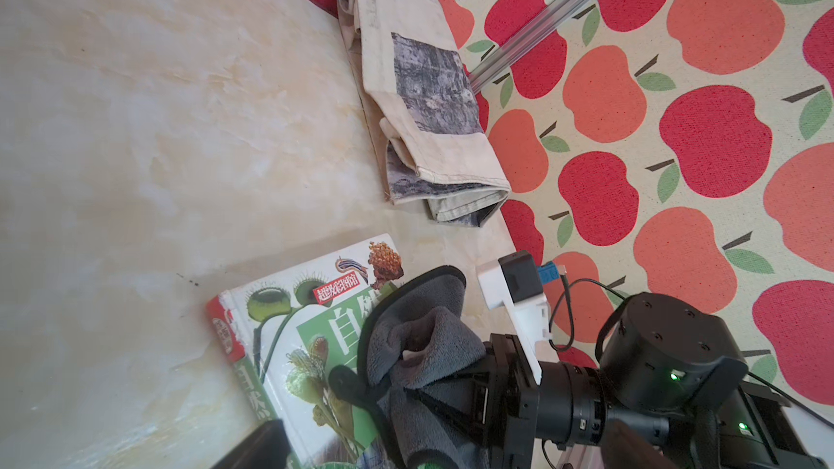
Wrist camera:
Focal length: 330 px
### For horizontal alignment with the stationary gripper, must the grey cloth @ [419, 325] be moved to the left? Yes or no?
No.

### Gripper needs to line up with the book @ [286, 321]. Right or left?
Left.

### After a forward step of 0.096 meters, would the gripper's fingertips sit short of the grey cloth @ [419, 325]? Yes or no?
Yes.

